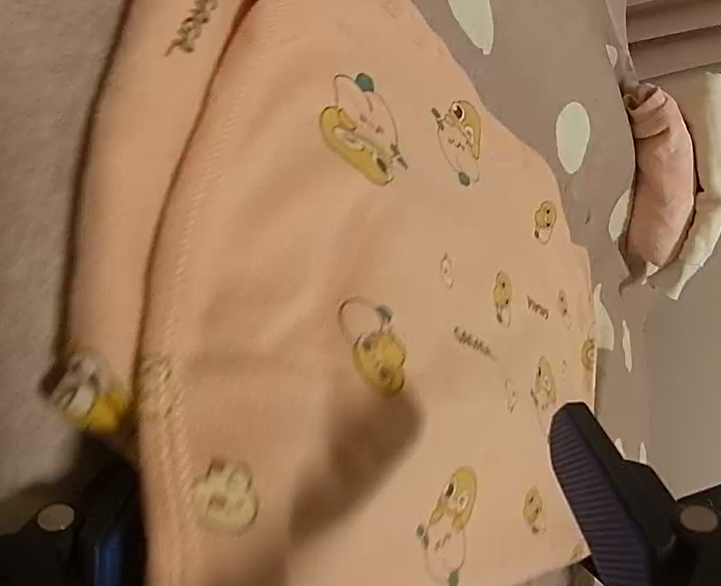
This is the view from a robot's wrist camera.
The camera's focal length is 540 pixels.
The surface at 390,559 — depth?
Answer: 13.6 centimeters
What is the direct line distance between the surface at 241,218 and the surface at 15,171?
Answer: 5.2 centimeters
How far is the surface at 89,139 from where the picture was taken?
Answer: 9.6 centimeters
